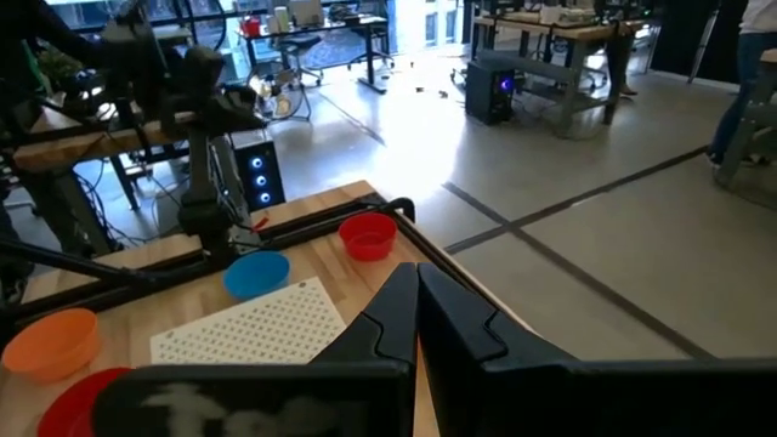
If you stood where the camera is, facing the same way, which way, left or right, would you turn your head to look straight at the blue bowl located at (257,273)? left
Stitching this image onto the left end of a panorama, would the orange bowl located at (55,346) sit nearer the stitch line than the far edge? no
